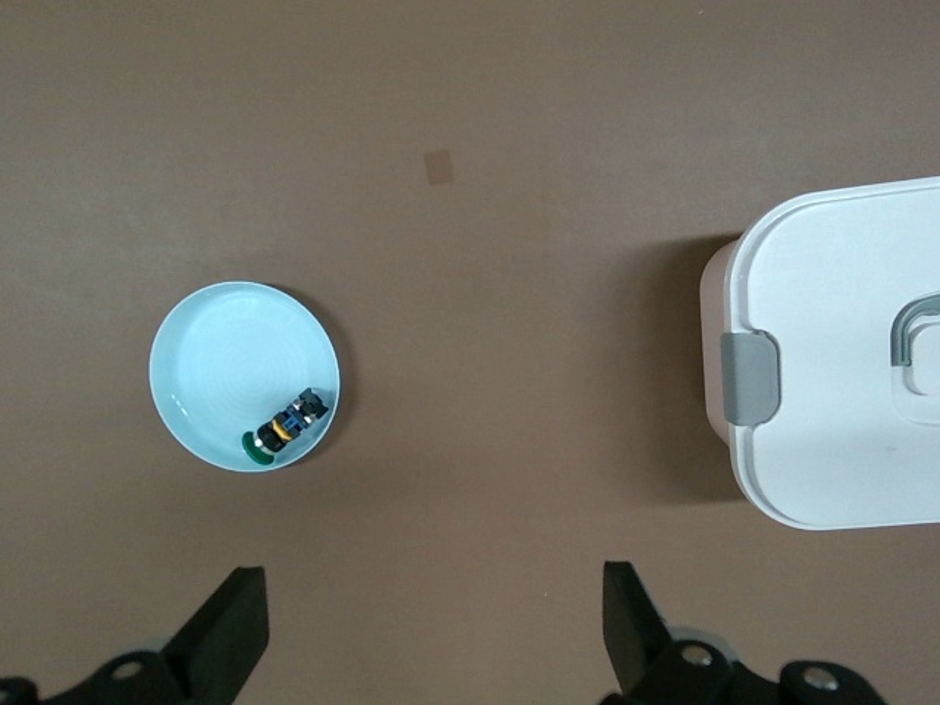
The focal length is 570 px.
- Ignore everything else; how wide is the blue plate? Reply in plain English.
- 186 millimeters wide.
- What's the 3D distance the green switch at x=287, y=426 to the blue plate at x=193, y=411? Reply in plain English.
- Roughly 115 millimeters.
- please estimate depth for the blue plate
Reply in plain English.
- Estimated at 564 millimeters.
